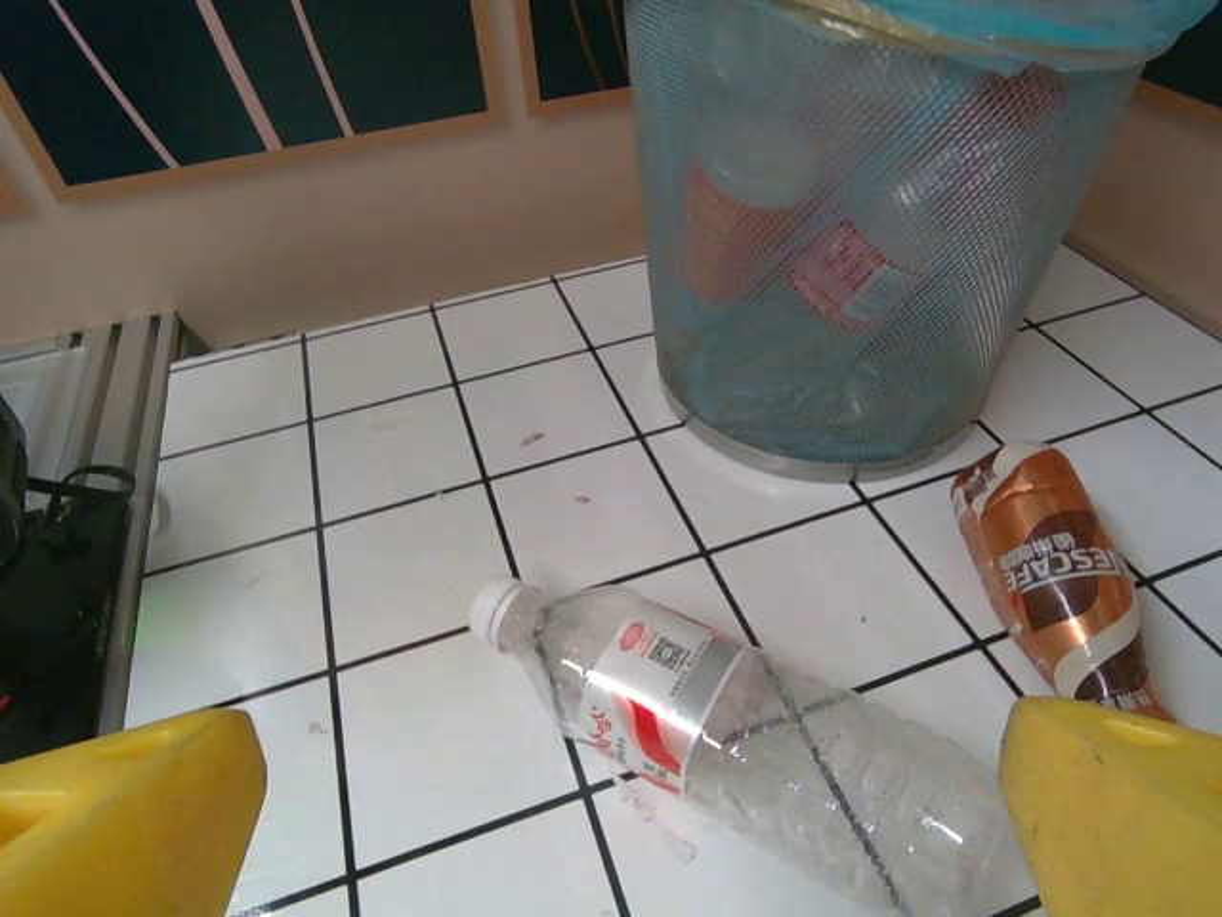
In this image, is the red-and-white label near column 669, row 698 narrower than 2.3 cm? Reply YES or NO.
NO

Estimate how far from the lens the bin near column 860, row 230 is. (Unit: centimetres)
Looks like 31.5 cm.

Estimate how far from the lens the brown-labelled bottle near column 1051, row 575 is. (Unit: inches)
About 12.8 in.

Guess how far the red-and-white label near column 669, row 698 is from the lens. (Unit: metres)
Its depth is about 0.284 m.

